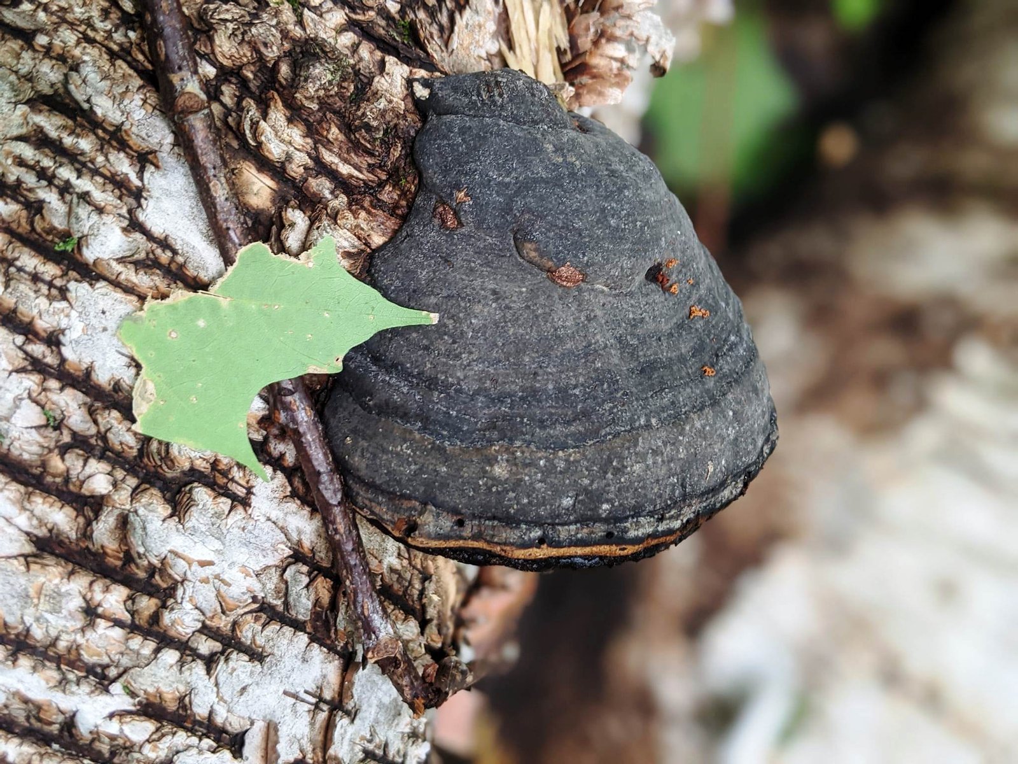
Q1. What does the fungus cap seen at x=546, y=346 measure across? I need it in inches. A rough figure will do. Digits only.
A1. 5

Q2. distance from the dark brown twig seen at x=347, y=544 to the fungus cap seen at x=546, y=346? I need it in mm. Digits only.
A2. 72

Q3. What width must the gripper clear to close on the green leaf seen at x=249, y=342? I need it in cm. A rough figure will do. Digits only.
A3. 6

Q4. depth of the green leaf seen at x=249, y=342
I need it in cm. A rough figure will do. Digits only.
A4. 17

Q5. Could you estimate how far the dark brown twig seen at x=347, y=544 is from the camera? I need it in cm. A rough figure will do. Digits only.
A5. 19

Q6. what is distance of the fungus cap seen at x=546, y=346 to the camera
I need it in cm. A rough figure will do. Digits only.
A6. 17

